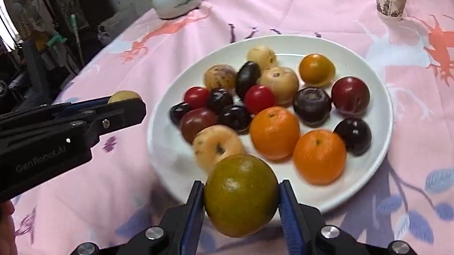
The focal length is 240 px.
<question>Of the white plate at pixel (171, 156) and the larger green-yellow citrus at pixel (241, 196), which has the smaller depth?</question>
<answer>The larger green-yellow citrus.</answer>
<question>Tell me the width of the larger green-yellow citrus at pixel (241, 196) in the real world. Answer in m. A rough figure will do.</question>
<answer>0.04 m.</answer>
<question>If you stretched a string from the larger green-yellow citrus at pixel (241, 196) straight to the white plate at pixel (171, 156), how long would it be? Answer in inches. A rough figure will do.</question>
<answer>6 in.</answer>
